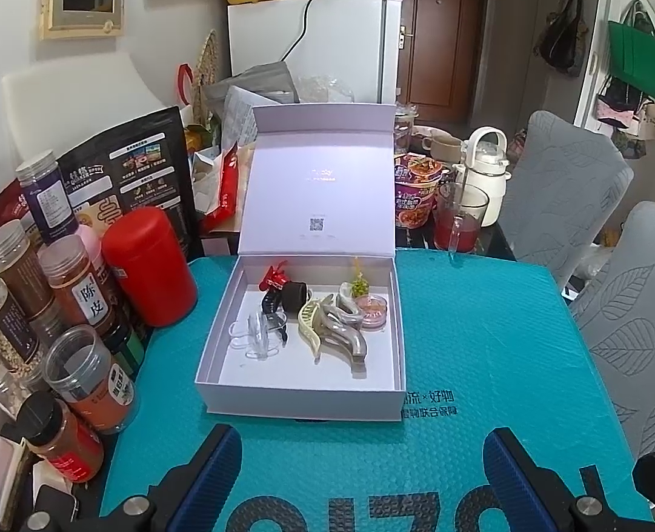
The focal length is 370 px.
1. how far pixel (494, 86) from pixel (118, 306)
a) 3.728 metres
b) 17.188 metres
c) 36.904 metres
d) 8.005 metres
a
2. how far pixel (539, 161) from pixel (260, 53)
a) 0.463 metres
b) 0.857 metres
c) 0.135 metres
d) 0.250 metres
b
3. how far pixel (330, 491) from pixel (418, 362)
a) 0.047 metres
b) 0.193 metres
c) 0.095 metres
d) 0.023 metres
b
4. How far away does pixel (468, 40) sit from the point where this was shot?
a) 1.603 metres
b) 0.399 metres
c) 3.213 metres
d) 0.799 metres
c
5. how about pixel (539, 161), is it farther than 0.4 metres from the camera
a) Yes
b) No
a
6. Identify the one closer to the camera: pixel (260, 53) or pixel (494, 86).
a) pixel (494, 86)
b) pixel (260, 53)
b
